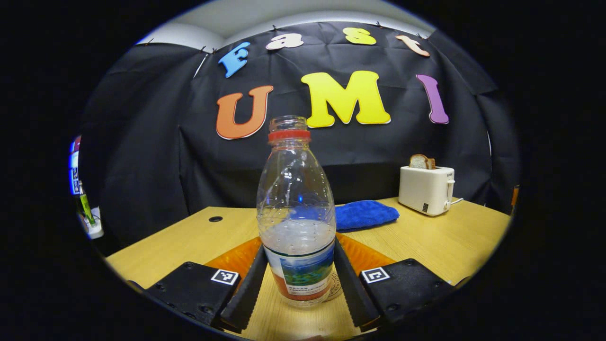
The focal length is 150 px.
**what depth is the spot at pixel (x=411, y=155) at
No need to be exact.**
About 20 inches

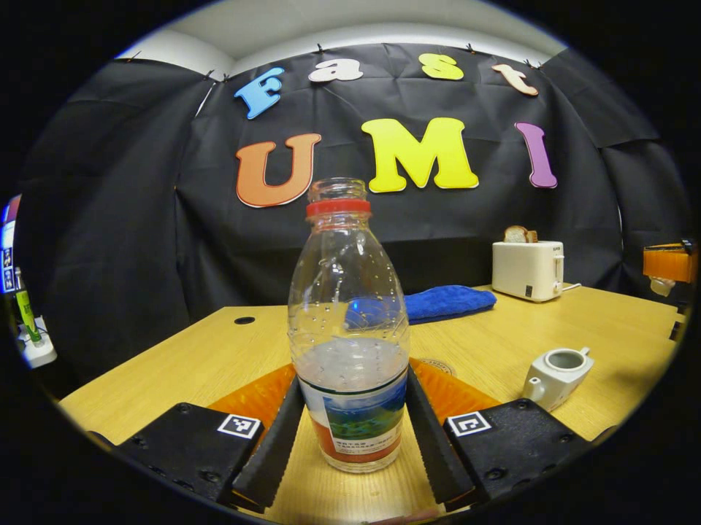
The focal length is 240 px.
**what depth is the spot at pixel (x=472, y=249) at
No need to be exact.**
About 25 inches

